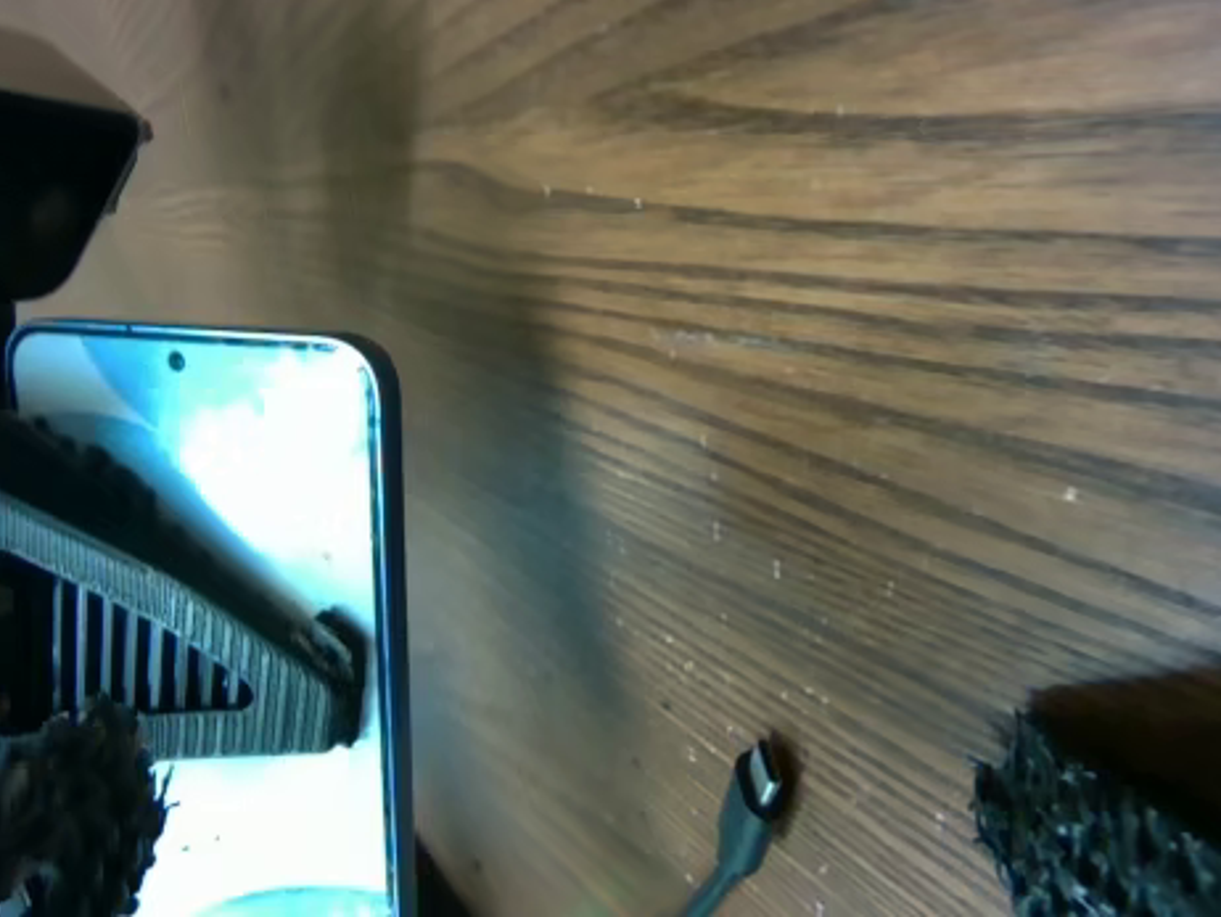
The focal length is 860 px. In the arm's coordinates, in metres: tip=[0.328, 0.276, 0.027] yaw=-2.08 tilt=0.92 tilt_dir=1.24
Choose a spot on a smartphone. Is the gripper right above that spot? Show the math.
Smartphone: at (247, 416)
Where the gripper would land: (841, 593)
Gap right in the picture ≈ -0.076 m
Gap up in the picture ≈ 0.010 m
Picture right, in the arm's axes = (cos(yaw), sin(yaw)) = (cos(-2.08), sin(-2.08)) = (-0.487, -0.873)
Picture up, in the arm's axes = (-sin(yaw), cos(yaw)) = (0.873, -0.487)
Move = gap right · picture right + gap up · picture up = -0.076 · (-0.487, -0.873) + 0.010 · (0.873, -0.487) = (0.046, 0.061) m
Goal = tip + move = (0.328, 0.276) + (0.046, 0.061) = (0.374, 0.337) m
Distance to move = √(0.046² + 0.061²) = 0.076 m
Lined up (within 0.02 m)? 0.076 ≥ 0.02, so no
